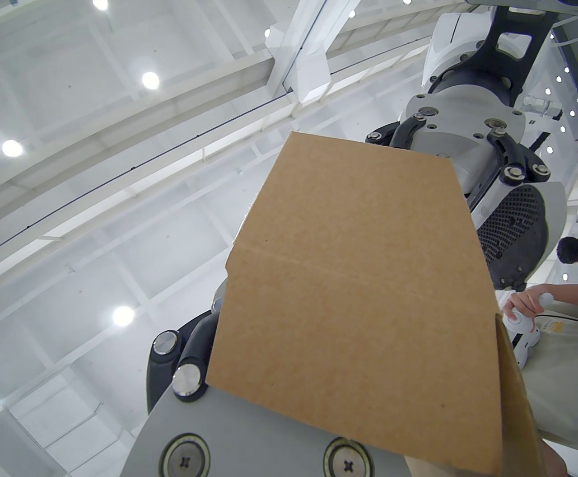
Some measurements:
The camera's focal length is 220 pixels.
The carton at x=357, y=289 lies at roughly 0.06 metres from the camera.
The carton at x=357, y=289 lies at a distance from the spot at pixel x=211, y=121 of about 4.06 metres.
Looking through the camera, the spot at pixel x=274, y=16 is about 3.34 metres away.
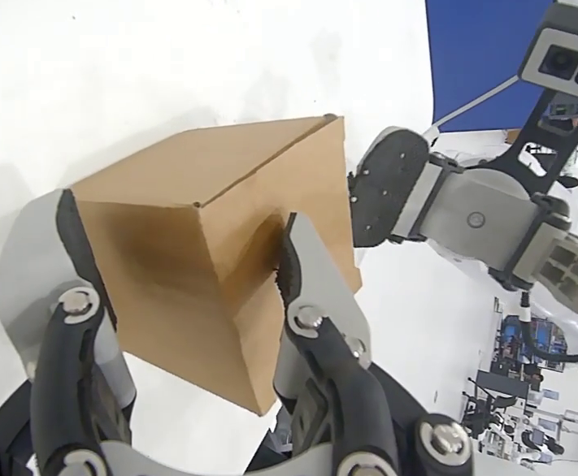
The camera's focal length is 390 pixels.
The carton at x=220, y=244 lies at roughly 0.11 metres from the camera.
The spot at pixel x=509, y=387 lies at a distance from the spot at pixel x=509, y=15 of about 7.01 metres.
Looking through the camera, the spot at pixel x=509, y=387 is about 6.64 metres away.
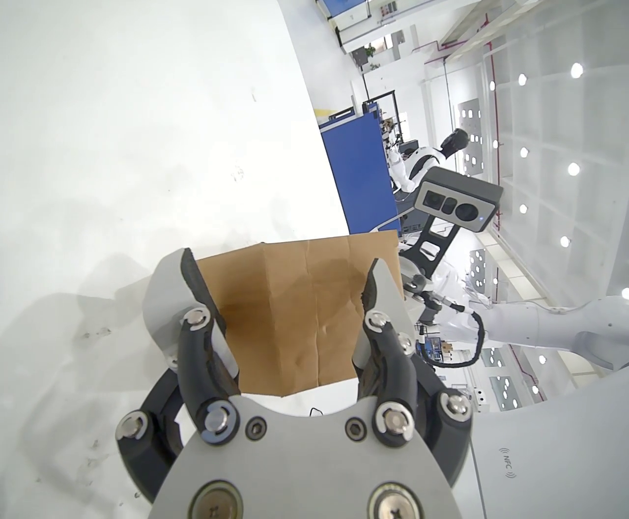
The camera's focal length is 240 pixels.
The spot at pixel x=325, y=358 lies at roughly 0.13 metres from the camera.
The spot at pixel x=128, y=314 lies at a distance from the carton at x=296, y=319 of about 0.10 metres.
Looking through the camera, the spot at pixel x=128, y=314 is about 0.13 metres away.
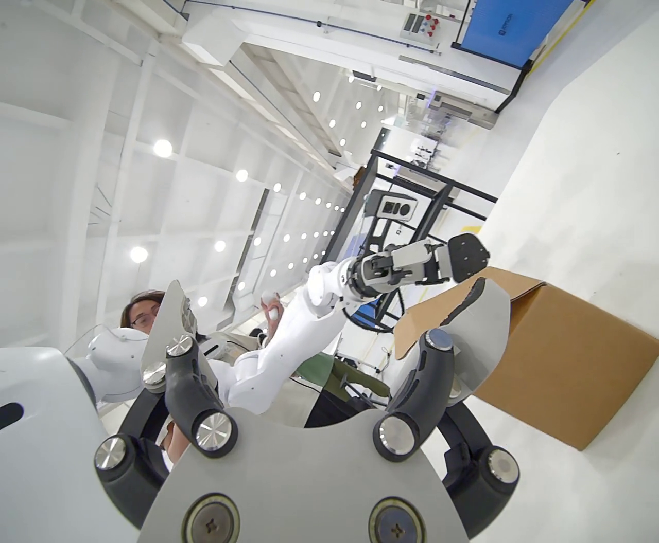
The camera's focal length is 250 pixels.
The spot at pixel x=101, y=186 lies at roughly 2.37 metres from the camera.
The spot at pixel x=173, y=176 lies at a distance from the spot at pixel x=137, y=513 of about 3.58 metres.
Looking through the camera, the spot at pixel x=388, y=32 is about 2.60 metres away.
